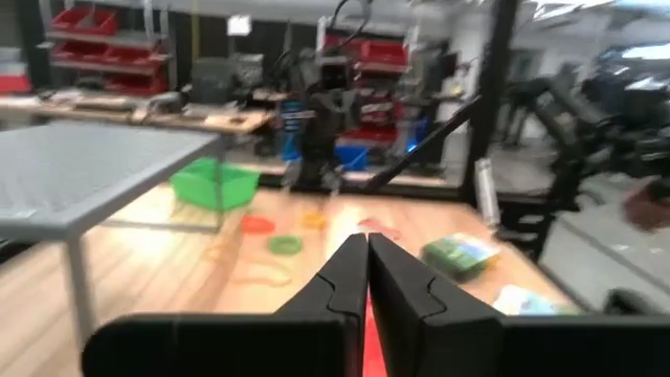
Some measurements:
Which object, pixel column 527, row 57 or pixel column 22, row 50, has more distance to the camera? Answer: pixel column 527, row 57
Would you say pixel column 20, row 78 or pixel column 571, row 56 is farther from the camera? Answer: pixel column 571, row 56
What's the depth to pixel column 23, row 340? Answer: 0.31 m
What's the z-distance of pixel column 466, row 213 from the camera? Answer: 0.73 m
